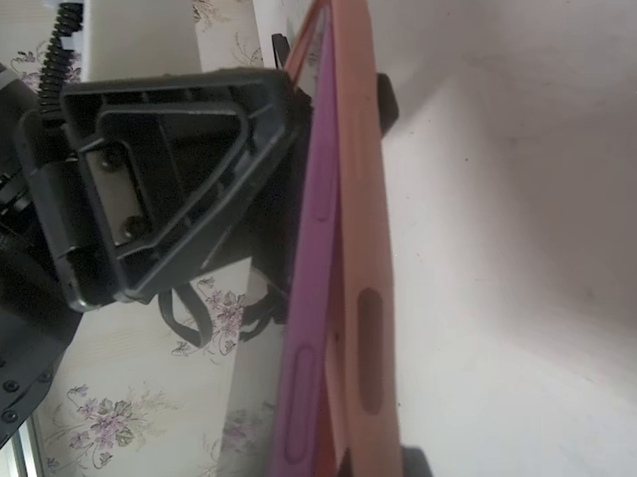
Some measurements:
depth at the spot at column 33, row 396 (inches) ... 10.3
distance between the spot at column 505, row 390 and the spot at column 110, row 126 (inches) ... 6.4
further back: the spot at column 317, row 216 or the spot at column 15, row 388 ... spot at column 15, row 388
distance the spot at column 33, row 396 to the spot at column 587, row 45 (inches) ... 11.4
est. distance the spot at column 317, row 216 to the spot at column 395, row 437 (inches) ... 1.6
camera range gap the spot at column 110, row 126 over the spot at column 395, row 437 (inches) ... 3.1
